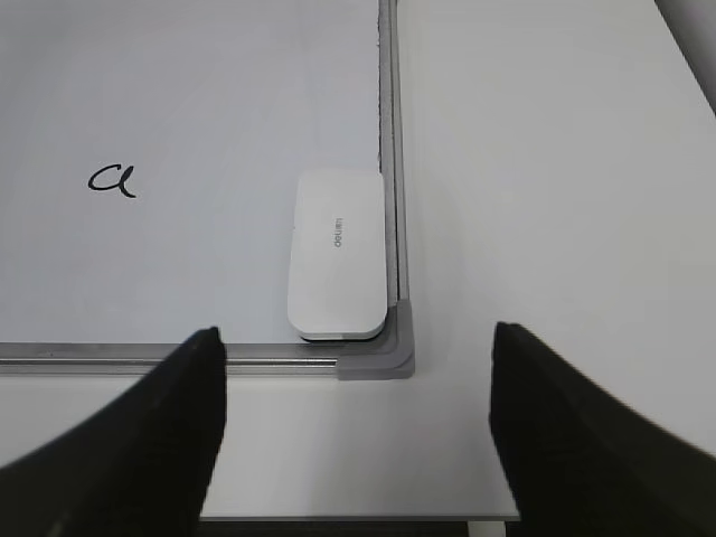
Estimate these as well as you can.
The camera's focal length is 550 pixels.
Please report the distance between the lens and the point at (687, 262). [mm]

approx. 344 millimeters

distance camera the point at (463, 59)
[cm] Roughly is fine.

approx. 49 centimeters

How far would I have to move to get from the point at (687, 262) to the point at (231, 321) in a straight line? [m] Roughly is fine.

approx. 0.28 meters

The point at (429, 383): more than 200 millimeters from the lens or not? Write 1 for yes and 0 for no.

1

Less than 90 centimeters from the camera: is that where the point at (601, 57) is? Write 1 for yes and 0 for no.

1

